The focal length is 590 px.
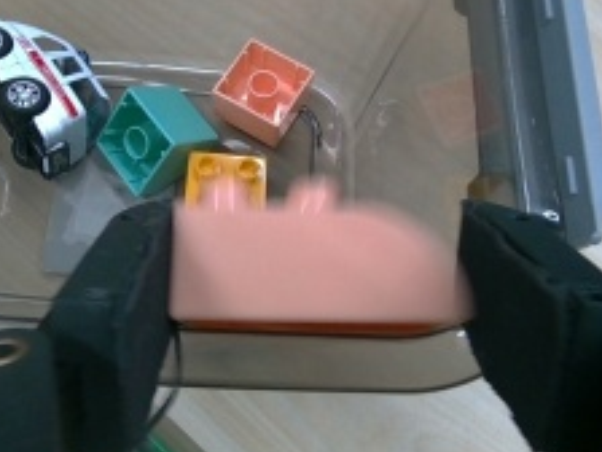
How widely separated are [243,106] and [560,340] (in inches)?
7.23

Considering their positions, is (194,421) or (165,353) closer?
(165,353)

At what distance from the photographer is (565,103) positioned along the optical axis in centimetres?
15.5

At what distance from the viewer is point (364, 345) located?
0.093 meters

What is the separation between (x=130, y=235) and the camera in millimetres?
88

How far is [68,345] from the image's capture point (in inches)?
2.75

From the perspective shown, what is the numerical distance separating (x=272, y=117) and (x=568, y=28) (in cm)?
11.8

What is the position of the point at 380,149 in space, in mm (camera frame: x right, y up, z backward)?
(30, 30, -226)

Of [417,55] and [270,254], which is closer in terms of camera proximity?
[270,254]

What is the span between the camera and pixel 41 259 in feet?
0.763

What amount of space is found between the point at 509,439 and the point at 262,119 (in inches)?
6.35

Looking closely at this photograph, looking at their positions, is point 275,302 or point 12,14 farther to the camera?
point 12,14

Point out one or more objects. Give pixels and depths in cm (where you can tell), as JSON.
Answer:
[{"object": "orange brick", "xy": [264, 87], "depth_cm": 24.5}, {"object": "yellow brick", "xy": [227, 173]}, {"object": "green brick", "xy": [154, 135], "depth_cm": 22.9}, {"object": "toy car", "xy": [28, 90], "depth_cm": 20.5}, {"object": "pink brick", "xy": [310, 267], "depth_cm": 9.1}]

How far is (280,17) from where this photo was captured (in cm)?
28.6

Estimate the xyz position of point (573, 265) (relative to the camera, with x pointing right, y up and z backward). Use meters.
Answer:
(0.037, -0.005, -0.082)

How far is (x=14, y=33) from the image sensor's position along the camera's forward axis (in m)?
0.214

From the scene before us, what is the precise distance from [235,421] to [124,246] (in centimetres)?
15.8

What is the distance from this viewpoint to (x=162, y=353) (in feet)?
0.282
